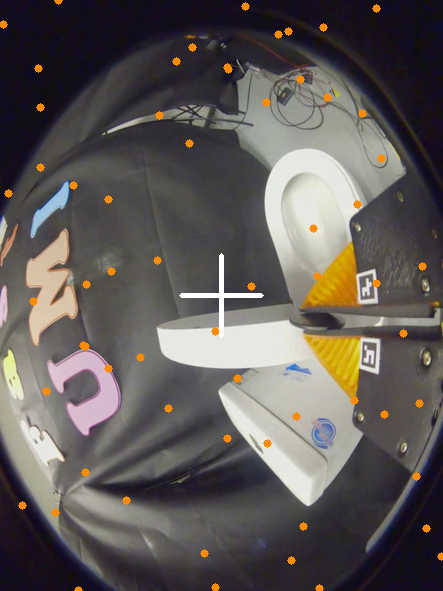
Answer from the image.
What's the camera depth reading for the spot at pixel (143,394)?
around 60.1 cm
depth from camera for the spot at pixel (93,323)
around 55.1 cm
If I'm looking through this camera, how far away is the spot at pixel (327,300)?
around 10.1 cm
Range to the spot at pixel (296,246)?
around 50.5 cm
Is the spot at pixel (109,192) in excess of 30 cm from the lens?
yep
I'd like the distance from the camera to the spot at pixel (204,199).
around 72.7 cm
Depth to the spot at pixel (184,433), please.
around 58.3 cm
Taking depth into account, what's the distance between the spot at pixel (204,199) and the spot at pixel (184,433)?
around 87.4 cm
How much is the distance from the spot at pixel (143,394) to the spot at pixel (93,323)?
around 32.3 cm
